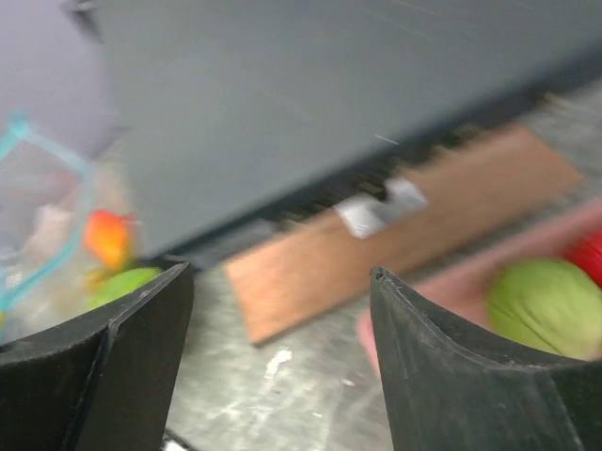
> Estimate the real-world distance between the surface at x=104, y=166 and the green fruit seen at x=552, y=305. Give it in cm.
73.8 cm
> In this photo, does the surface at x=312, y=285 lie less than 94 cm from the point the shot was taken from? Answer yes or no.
yes
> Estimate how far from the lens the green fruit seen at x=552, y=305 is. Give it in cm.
34.1 cm
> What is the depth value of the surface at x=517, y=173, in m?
0.510 m
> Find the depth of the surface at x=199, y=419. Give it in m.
0.455 m
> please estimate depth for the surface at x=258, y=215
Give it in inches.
8.5 in
